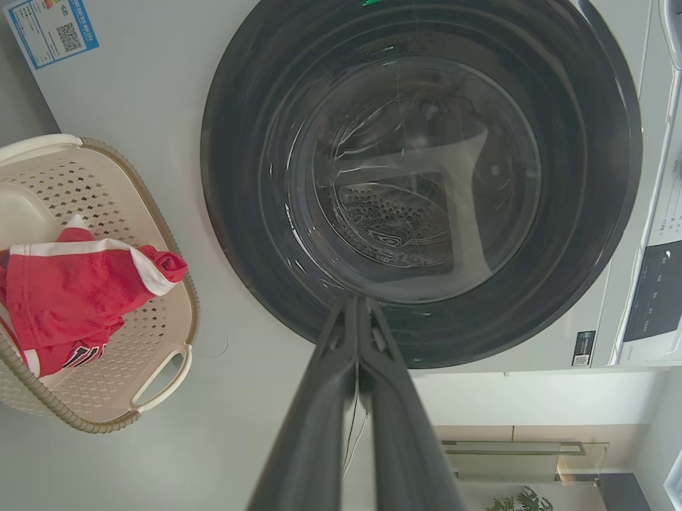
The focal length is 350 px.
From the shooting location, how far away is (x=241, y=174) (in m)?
0.396

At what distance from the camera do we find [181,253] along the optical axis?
1.591 ft

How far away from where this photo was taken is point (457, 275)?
17.38 inches

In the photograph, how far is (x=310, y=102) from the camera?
1.274 feet

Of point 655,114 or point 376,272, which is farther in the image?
point 376,272

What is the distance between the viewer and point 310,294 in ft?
1.481

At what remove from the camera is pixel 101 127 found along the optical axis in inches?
16.72

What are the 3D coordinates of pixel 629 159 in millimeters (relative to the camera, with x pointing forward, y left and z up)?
(305, -268, 90)

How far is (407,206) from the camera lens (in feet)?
1.471

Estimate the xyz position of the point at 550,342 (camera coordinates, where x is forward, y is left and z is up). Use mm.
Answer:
(438, -280, -117)

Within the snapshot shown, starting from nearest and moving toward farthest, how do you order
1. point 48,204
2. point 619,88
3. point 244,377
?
1. point 619,88
2. point 48,204
3. point 244,377

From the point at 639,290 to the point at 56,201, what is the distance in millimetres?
692

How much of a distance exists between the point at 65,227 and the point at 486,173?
503 millimetres

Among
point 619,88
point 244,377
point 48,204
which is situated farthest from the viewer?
point 244,377

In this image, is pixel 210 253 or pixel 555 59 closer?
pixel 555 59

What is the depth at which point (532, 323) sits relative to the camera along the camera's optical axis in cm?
40.0

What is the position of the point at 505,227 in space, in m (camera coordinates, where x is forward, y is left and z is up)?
(0.406, -0.197, 0.032)

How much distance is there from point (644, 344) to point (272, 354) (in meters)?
0.524

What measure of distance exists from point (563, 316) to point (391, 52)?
1.208ft

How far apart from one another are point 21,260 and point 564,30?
56.0 cm

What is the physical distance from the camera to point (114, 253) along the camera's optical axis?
397mm

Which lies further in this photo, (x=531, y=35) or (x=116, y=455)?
(x=116, y=455)

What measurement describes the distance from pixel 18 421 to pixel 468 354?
21.19 inches
